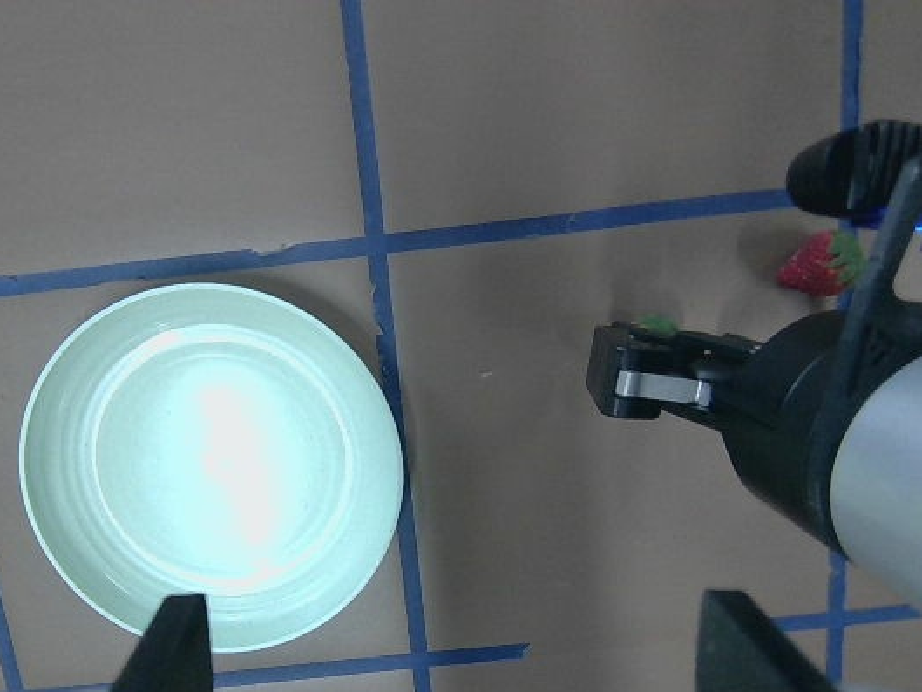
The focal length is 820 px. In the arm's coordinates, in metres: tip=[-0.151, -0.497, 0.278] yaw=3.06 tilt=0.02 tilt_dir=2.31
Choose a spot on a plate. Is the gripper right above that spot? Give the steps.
Plate: at (210, 462)
Going straight down, the gripper lands at: (421, 375)
Offset right in the image ~ -0.114 m
Offset up in the image ~ -0.045 m
Image right, in the arm's axes = (cos(yaw), sin(yaw)) = (cos(3.06), sin(3.06)) = (-0.997, 0.082)
Image up, in the arm's axes = (-sin(yaw), cos(yaw)) = (-0.082, -0.997)
Move = offset right * image right + offset up * image up = -0.114 * (-0.997, 0.082) + (-0.045) * (-0.082, -0.997) = (0.117, 0.036) m
New position = tip + move = (-0.151, -0.497) + (0.117, 0.036) = (-0.034, -0.461) m
Length of the move = sqrt(0.117**2 + 0.036**2) = 0.122 m
Lined up (within 0.02 m)? 0.122 >= 0.02, so no
